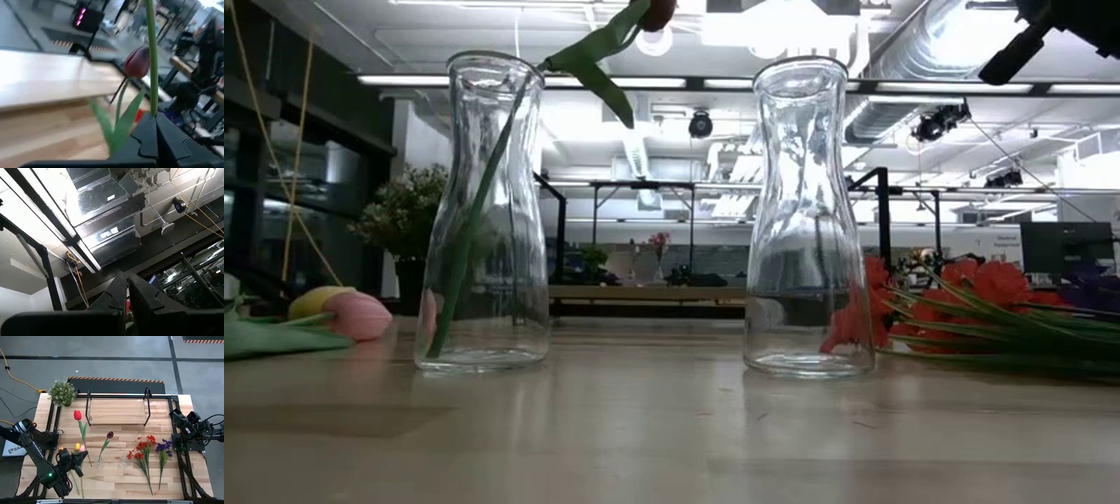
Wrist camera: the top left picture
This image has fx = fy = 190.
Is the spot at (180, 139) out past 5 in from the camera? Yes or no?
no
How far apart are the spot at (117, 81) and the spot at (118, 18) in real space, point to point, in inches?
170.7 in or so.
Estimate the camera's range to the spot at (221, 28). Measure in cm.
Roughly 49.6 cm from the viewpoint.
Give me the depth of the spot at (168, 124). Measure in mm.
84 mm.
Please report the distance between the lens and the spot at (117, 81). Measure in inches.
The depth is 30.6 in.
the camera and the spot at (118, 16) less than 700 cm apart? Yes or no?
yes
